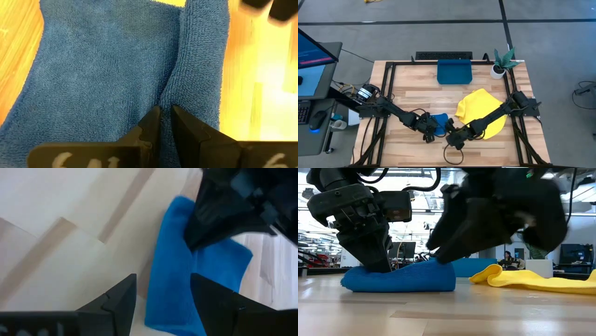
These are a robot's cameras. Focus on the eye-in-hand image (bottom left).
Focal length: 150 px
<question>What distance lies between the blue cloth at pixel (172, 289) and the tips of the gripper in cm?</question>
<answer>4.4 centimeters.</answer>
